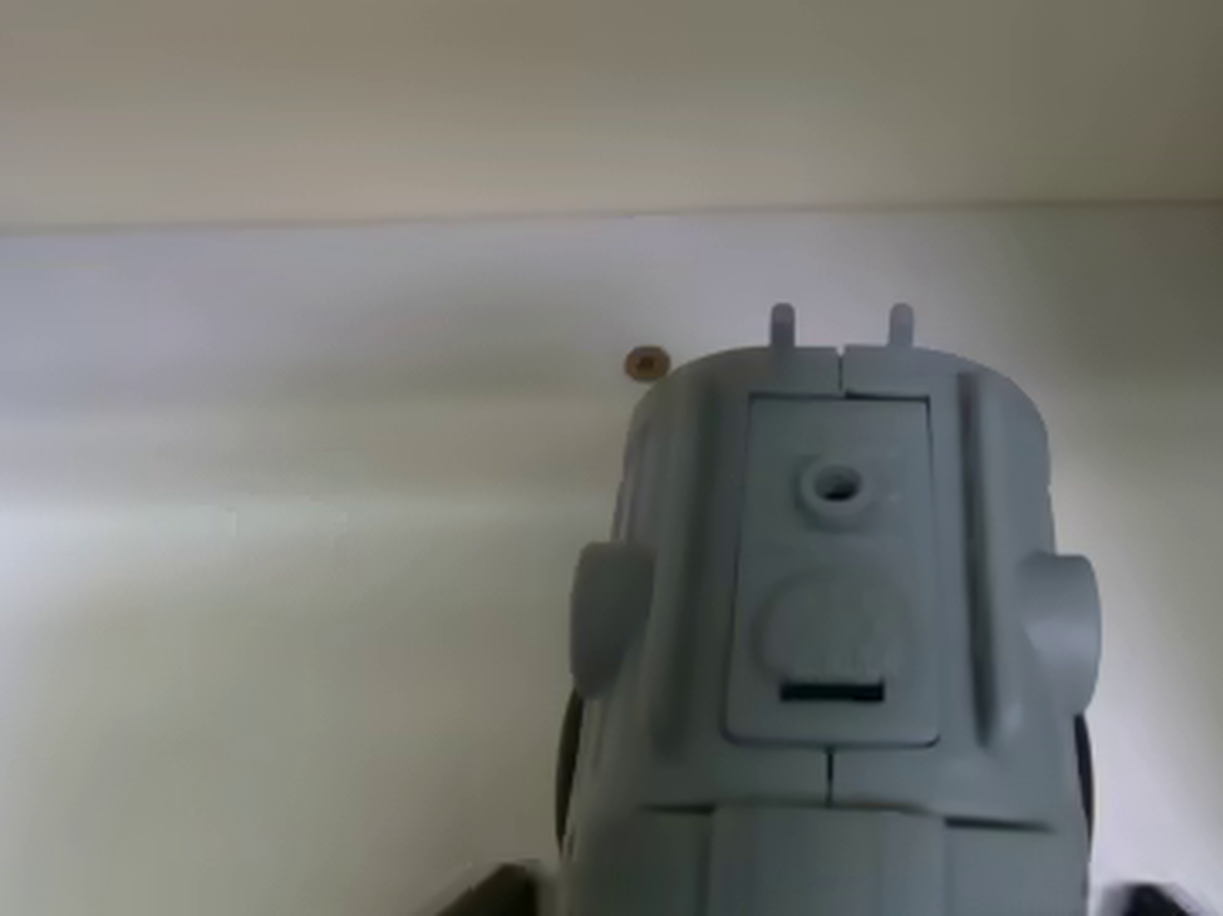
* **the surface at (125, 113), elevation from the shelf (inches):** 0.9
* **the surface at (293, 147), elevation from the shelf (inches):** 0.6
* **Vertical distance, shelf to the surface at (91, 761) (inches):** 0.0
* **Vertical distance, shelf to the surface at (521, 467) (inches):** 0.0
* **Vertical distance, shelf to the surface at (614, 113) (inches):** 0.9
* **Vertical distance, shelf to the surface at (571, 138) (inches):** 0.7
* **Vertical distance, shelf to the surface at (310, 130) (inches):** 0.8
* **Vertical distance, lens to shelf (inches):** 5.7
